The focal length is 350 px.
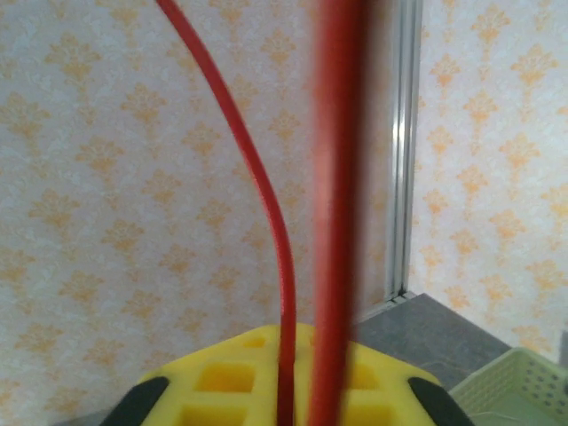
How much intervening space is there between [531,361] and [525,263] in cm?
15.2

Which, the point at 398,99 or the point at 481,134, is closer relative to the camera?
the point at 481,134

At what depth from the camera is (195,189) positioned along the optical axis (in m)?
0.546

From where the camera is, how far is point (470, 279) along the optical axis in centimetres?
65.9

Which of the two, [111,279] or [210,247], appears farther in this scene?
[210,247]

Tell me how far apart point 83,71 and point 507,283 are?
2.375 feet

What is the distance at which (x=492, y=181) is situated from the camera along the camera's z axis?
1.892ft

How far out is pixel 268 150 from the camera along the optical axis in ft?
1.921

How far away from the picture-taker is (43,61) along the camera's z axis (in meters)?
0.413

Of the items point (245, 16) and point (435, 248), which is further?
point (435, 248)

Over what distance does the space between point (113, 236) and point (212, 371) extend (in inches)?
19.66

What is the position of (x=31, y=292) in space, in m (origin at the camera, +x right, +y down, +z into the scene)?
(-0.357, 0.115, 0.479)

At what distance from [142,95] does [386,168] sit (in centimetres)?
48.1

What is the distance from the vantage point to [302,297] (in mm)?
719

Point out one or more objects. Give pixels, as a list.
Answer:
- red cable [335,222]

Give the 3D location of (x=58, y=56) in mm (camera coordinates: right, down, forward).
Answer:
(-279, -187, 417)

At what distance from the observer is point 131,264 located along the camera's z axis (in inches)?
20.98

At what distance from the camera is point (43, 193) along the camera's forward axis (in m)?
0.451
